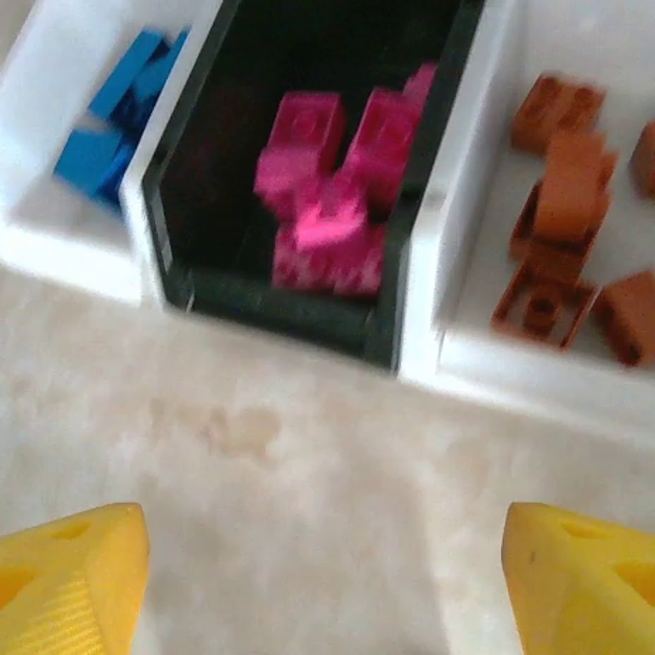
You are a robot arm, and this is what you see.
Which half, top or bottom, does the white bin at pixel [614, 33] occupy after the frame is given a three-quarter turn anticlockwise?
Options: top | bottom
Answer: bottom
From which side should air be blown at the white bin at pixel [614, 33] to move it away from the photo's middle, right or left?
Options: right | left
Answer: left
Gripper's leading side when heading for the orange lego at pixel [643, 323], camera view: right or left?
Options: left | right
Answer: right
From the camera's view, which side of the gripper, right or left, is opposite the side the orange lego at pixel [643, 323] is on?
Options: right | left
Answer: left
